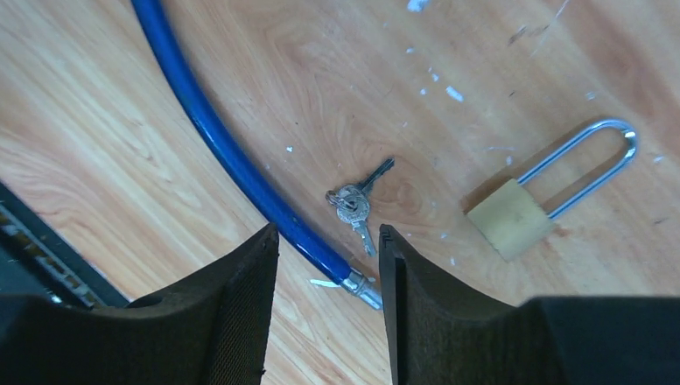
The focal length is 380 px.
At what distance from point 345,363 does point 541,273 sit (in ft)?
0.374

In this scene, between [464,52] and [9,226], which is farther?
[9,226]

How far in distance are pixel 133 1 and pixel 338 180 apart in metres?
0.120

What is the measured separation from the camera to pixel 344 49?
0.533 feet

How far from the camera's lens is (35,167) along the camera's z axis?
208 millimetres

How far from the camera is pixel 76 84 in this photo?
18.8 centimetres

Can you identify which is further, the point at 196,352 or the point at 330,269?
the point at 330,269

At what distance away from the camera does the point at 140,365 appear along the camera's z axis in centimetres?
5.5

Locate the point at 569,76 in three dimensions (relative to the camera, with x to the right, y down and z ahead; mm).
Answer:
(94, -48, 151)

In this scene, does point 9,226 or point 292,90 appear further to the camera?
point 9,226

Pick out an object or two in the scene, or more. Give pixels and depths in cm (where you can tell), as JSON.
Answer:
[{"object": "small silver key", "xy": [355, 203], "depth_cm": 18.0}, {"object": "blue cable", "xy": [231, 157]}, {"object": "brass padlock", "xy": [509, 219], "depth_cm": 16.0}]

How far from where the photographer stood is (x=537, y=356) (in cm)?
3.7

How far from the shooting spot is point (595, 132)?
0.155 m

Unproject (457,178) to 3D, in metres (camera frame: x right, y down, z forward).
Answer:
(0.053, -0.006, 0.171)

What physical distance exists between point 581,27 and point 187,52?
0.169 metres

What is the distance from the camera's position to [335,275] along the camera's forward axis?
0.186 meters

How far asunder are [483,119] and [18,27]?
0.746ft

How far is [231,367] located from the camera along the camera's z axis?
89 mm
